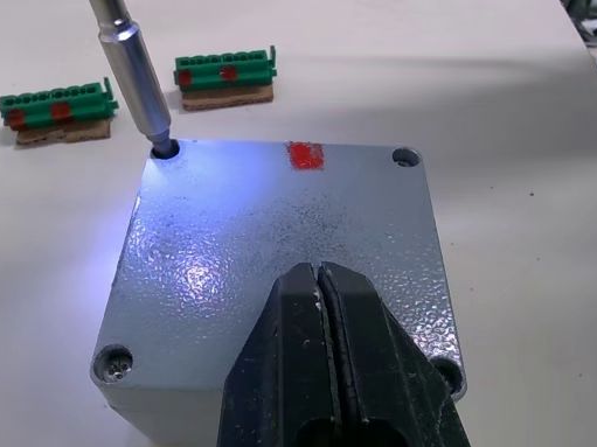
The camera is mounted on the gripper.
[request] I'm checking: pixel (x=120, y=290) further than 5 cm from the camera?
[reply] yes
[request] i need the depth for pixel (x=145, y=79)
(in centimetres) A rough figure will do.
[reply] 12 cm
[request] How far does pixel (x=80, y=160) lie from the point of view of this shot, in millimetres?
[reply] 187 mm
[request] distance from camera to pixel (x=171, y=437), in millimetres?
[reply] 109 mm
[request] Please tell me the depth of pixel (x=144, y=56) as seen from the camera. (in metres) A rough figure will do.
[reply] 0.11 m
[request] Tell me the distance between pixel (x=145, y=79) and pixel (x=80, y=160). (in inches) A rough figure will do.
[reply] 3 in
